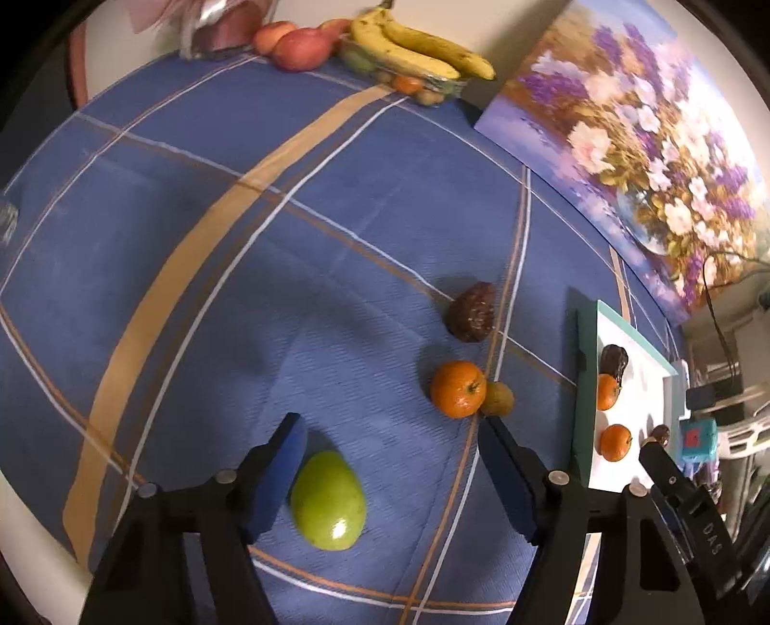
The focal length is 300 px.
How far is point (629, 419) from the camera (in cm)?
26.8
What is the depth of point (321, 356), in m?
0.172
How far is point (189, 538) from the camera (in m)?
0.110
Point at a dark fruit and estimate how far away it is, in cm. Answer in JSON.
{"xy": [469, 319], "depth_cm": 18.9}
